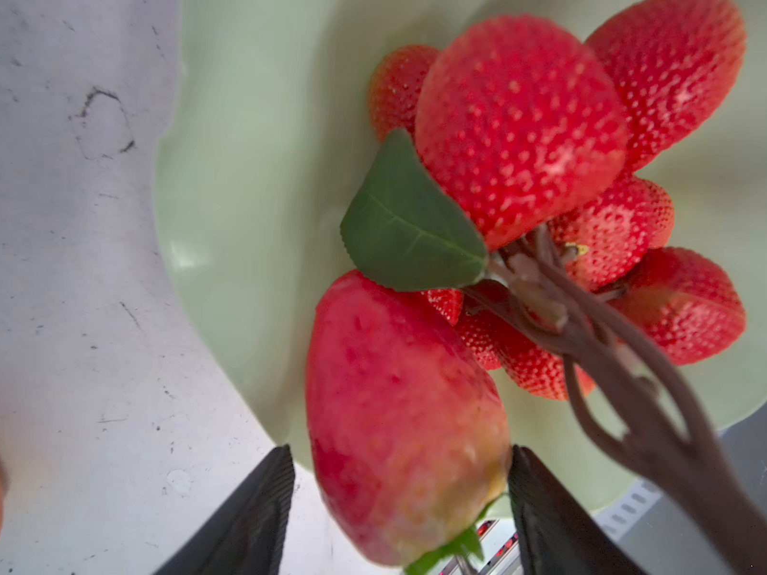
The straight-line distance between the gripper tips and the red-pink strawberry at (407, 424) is 2.5cm.
